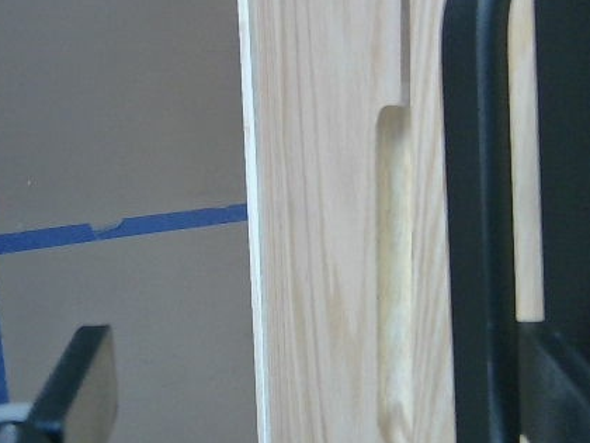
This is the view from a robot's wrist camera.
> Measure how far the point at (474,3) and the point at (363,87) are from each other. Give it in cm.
My estimate is 10.3 centimetres.
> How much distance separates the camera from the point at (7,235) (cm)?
That's 32.4 centimetres.
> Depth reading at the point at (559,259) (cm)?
Looks like 16.3 centimetres.
